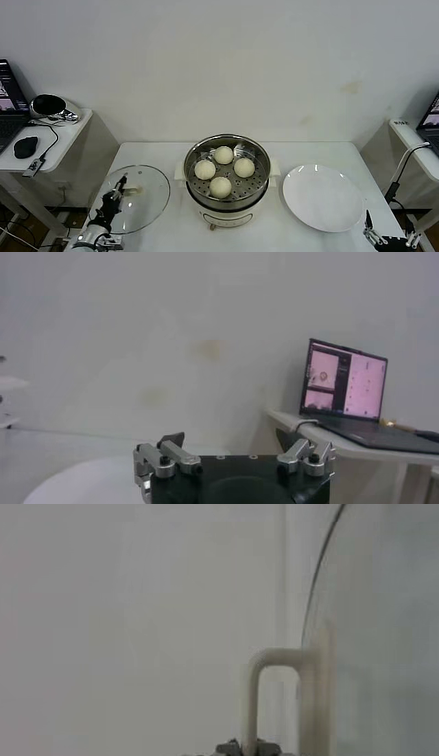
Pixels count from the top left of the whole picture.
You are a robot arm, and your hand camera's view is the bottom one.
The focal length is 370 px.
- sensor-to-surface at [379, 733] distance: 11.1 inches
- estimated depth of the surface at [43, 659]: 21.7 inches
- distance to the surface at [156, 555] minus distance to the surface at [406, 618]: 12.7 inches
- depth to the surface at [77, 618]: 22.0 inches
